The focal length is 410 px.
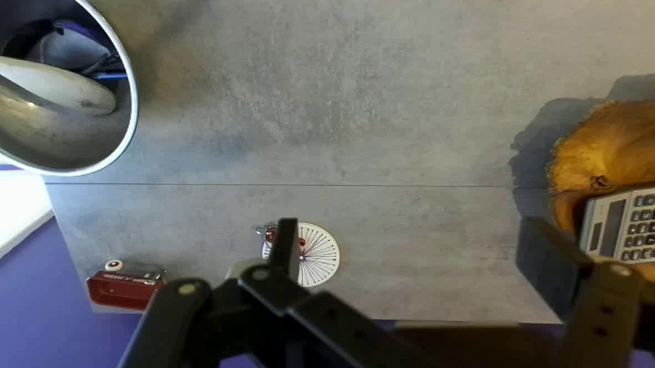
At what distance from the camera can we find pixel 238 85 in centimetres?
45.3

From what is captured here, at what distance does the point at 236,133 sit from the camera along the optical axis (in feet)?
1.574

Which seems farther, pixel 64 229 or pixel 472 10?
pixel 64 229

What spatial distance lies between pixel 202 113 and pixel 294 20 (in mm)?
150

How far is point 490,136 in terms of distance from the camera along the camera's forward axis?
0.461m

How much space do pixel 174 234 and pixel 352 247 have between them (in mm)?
241

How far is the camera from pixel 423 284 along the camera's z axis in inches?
22.20

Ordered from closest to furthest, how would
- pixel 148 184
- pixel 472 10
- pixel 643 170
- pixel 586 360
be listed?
pixel 586 360 → pixel 472 10 → pixel 643 170 → pixel 148 184

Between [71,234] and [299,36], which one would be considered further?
[71,234]

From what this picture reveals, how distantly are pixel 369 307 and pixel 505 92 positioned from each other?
0.342 meters

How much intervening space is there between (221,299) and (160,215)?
0.470 metres

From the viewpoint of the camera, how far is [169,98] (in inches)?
18.35

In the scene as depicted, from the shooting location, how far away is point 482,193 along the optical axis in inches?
19.46

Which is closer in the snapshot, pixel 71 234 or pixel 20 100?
pixel 20 100

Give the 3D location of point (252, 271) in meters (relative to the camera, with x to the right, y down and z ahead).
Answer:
(-0.021, 0.025, 0.116)

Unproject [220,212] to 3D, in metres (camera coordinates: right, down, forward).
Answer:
(-0.139, 0.037, 0.532)

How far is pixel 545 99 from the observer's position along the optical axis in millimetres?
438

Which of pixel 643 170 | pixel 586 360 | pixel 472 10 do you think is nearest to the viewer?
pixel 586 360

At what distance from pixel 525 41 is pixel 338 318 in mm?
417

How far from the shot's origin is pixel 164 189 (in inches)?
20.56

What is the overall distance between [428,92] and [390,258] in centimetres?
22.8

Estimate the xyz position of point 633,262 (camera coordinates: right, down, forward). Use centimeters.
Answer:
(35.4, 9.1, 46.9)

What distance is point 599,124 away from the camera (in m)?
0.403
